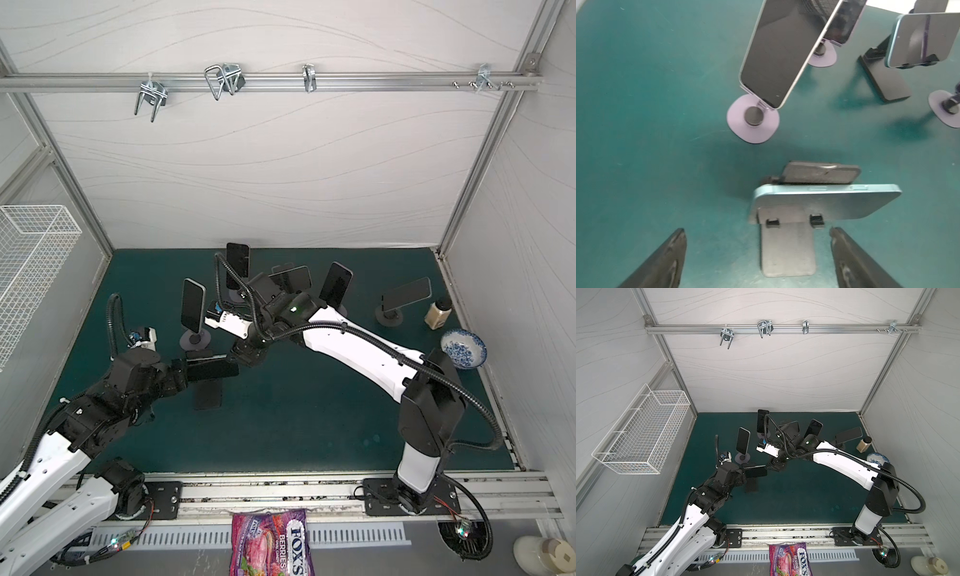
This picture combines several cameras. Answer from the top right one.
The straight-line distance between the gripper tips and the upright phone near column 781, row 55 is 17.9 centimetres.
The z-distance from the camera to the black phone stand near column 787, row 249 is 22.9 centimetres.
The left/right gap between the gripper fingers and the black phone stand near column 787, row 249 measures 3.9 centimetres to the right.
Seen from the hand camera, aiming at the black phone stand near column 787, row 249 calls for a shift down.
